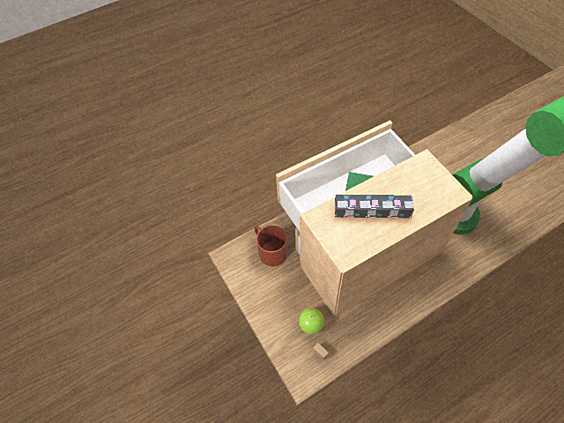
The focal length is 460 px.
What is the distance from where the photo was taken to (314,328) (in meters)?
1.234

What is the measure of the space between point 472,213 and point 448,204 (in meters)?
0.314

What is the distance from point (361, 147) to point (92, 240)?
1.590m

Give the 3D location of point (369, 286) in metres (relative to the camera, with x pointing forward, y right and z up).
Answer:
(1.256, 0.244, -0.210)

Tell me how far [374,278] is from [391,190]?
0.787 feet

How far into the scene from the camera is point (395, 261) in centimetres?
120.1

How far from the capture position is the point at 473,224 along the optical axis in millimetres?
1404

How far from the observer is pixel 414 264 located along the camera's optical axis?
133.6cm

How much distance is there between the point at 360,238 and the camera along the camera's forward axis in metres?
1.098

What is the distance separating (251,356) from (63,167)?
149.5 centimetres

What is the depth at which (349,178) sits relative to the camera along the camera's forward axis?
1.331m

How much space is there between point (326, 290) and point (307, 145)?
4.909 ft

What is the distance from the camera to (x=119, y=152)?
8.655ft

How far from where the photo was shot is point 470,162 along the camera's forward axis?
157.7 centimetres

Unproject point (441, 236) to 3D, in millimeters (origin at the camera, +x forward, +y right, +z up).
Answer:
(1262, 452, -71)

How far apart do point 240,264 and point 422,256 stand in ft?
1.791

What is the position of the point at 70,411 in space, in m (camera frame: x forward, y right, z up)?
(1.918, -0.849, -0.807)

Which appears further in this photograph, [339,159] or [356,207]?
[339,159]

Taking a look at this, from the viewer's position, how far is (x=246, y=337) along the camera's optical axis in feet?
6.703
